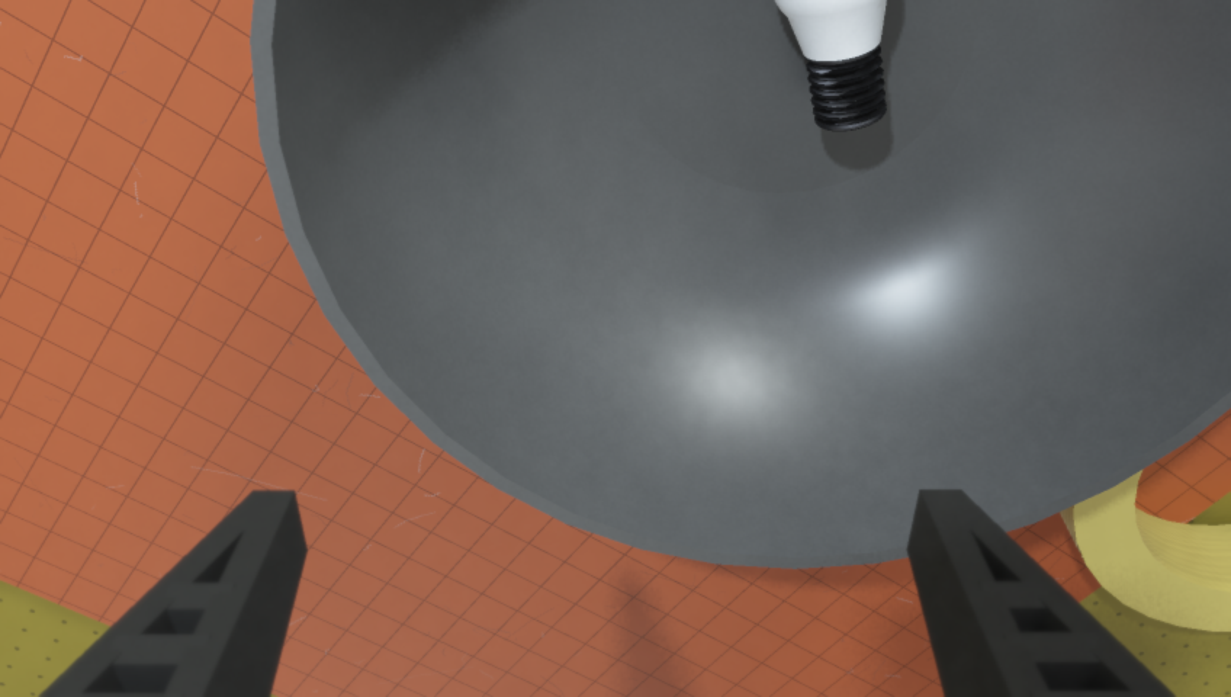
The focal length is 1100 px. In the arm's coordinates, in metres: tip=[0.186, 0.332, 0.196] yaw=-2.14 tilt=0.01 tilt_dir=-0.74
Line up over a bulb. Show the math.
Bulb: pixel (841, 58)
Spot straight below the gripper: (606, 119)
Offset right in the picture ≈ 0.042 m
Offset up in the picture ≈ 0.018 m
Picture right, in the arm's axes = (cos(yaw), sin(yaw)) = (cos(-2.14), sin(-2.14)) = (-0.539, -0.842)
Picture up, in the arm's axes = (-sin(yaw), cos(yaw)) = (0.842, -0.539)
Move = offset right · picture right + offset up · picture up = 0.042 · (-0.539, -0.842) + 0.018 · (0.842, -0.539) = (-0.007, -0.045) m
Target = tip + move = (0.186, 0.332) + (-0.007, -0.045) = (0.179, 0.287) m
Distance to move = √((-0.007)² + (-0.045)²) = 0.046 m
Lined up before the move (within 0.02 m)? 0.046 ≥ 0.02, so no
